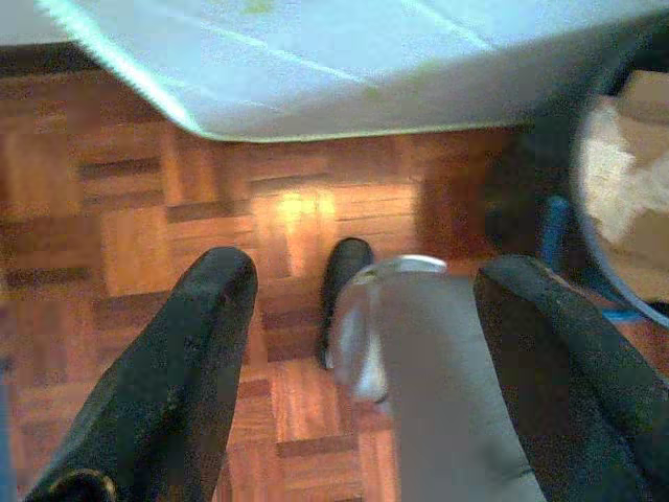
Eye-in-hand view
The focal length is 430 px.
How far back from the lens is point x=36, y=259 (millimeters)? Its depth is about 650 mm.
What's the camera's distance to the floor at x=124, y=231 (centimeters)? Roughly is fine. Estimated at 65 cm.
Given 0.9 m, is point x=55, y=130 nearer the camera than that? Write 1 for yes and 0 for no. 1
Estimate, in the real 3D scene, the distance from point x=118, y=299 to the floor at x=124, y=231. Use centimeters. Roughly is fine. 10 cm or so.
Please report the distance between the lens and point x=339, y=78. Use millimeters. About 412 mm.
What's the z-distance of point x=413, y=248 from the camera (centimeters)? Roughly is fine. About 65 cm from the camera.
